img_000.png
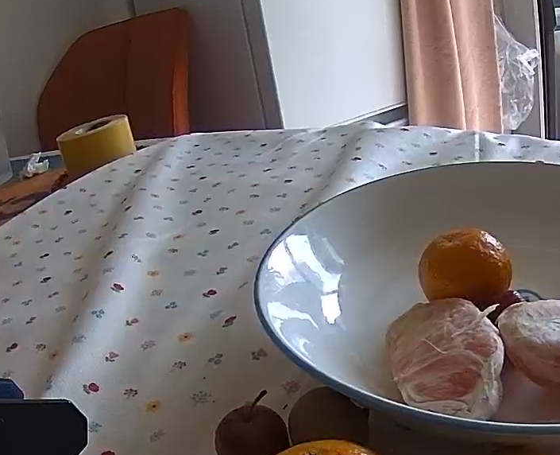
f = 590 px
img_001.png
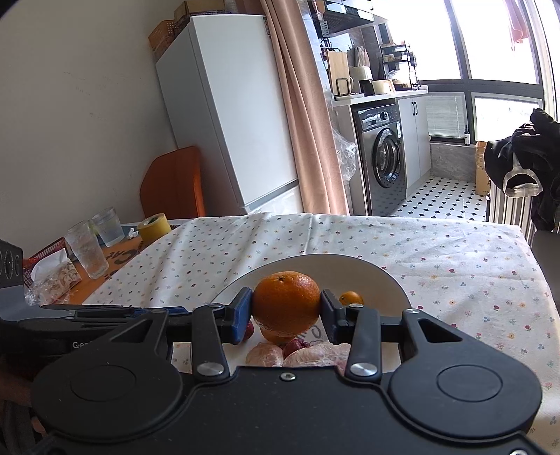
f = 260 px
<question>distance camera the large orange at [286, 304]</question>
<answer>11.9 cm</answer>
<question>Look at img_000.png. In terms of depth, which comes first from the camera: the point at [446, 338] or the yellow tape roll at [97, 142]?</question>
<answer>The point at [446, 338]</answer>
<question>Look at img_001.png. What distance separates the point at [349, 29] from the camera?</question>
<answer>176.0 cm</answer>
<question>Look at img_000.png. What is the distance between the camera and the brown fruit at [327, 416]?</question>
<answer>18.2 cm</answer>
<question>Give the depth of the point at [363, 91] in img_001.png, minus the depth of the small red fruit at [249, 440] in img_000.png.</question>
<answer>161.5 cm</answer>
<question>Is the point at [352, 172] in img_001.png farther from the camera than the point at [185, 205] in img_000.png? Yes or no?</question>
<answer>Yes</answer>
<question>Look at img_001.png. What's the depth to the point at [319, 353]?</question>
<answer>19.3 cm</answer>
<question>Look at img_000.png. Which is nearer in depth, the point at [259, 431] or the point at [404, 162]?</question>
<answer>The point at [259, 431]</answer>
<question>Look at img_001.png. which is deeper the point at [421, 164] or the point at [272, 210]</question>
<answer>The point at [421, 164]</answer>
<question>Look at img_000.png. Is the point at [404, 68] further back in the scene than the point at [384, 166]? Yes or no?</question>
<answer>Yes</answer>
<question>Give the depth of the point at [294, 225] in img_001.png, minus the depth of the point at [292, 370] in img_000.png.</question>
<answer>24.1 cm</answer>
